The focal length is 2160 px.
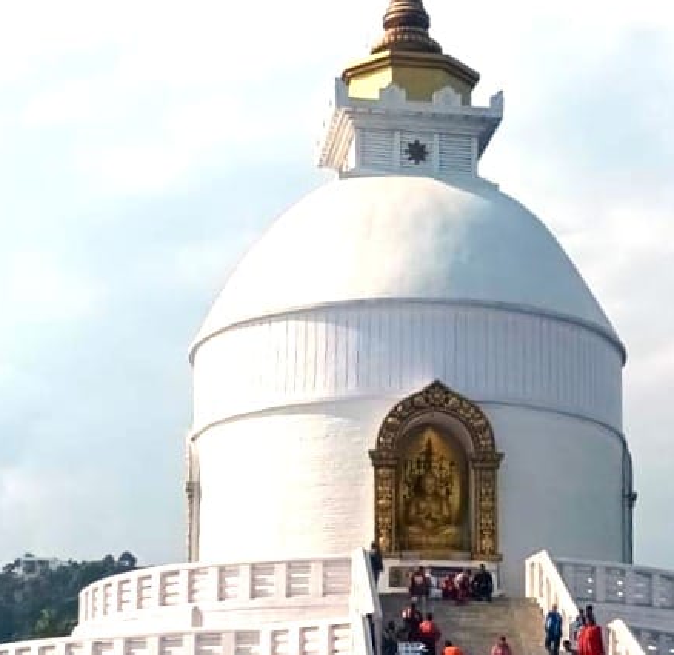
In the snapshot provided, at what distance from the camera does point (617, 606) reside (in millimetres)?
32132

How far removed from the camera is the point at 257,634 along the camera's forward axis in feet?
97.7

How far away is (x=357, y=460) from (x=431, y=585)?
3572 millimetres

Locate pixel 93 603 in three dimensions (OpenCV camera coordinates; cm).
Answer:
(-395, 448, 3507)

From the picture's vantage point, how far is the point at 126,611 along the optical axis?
3389cm

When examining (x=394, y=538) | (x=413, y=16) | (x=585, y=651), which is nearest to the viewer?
(x=585, y=651)

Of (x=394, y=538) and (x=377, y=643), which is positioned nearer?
(x=377, y=643)

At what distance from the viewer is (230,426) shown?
1472 inches

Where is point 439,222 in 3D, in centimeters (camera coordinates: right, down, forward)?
(179, -184, 3776)

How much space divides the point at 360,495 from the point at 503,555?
2.55 metres

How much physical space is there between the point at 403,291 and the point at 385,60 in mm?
6689

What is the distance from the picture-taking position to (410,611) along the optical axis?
97.0ft

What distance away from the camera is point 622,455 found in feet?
127

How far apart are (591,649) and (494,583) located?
671cm

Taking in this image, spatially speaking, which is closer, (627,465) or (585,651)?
(585,651)

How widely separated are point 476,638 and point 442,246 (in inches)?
365

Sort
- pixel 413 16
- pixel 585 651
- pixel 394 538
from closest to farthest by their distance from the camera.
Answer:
1. pixel 585 651
2. pixel 394 538
3. pixel 413 16

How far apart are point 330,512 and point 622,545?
5847 mm

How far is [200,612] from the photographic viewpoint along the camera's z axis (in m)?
32.4

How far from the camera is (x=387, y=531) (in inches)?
1378

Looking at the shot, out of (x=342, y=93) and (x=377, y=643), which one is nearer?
(x=377, y=643)

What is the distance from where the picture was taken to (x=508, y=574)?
3527 centimetres

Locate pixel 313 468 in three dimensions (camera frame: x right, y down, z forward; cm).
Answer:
(-39, 233, 3573)
